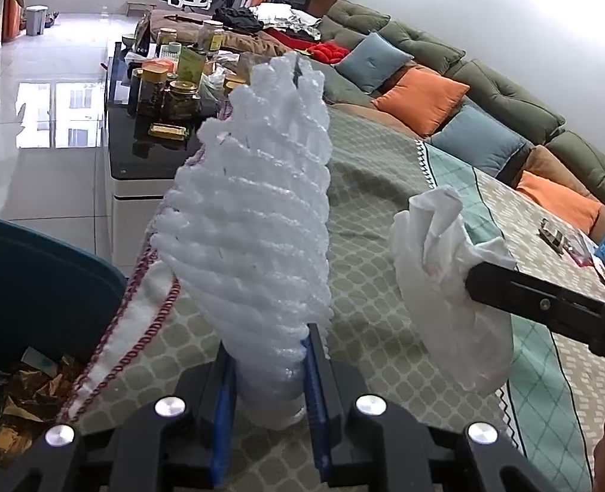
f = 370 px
### How far into the scene is the spot at pixel (436, 408), counting from the camera in m?
0.17 meters

### Find the distance between the spot at pixel (481, 21) and the camera. (Unit: m)
1.76 meters

### Distance of the spot at pixel (384, 181) from camera < 0.1 meters? (Y/N)
N

### If I drew a straight line from the spot at pixel (436, 408) to the spot at pixel (508, 225), how long would it be in m?
0.30 meters

